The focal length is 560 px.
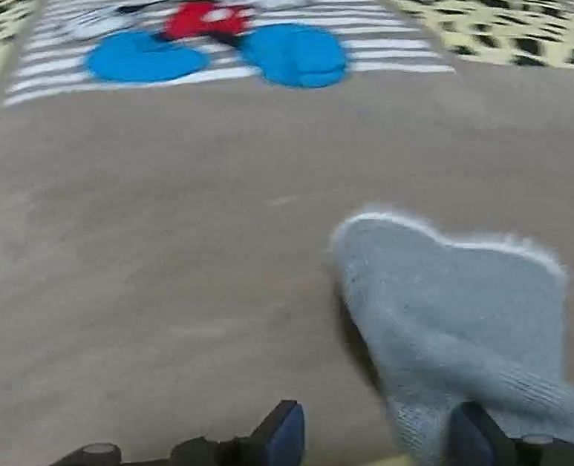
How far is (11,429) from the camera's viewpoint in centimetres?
15.3

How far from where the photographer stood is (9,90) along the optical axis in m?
0.322

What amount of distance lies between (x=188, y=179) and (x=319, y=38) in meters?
0.193

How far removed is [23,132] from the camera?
11.10 inches

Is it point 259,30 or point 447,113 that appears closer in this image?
point 447,113

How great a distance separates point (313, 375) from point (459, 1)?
466mm

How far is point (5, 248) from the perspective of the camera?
212 mm

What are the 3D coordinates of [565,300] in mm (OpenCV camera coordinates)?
(114, 27, 206)

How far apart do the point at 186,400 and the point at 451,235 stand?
13.2 centimetres

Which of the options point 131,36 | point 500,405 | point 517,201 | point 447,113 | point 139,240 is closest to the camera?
point 500,405

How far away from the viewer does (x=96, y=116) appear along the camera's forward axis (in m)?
0.293

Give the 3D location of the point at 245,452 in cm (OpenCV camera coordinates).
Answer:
(-0.9, 4.1, 10.0)

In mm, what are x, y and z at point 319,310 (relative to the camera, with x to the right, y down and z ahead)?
(12, 28, 198)

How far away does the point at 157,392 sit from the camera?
0.553 ft

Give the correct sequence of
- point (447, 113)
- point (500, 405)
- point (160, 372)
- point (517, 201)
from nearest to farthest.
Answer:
1. point (500, 405)
2. point (160, 372)
3. point (517, 201)
4. point (447, 113)

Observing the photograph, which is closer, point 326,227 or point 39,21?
point 326,227

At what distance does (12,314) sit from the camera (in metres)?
0.187

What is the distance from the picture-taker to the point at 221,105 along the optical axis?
306 mm

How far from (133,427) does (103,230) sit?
3.65 inches

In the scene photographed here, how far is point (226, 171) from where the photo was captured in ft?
0.848

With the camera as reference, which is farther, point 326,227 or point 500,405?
point 326,227

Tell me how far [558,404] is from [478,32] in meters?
0.387

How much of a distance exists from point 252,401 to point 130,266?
7.6 centimetres
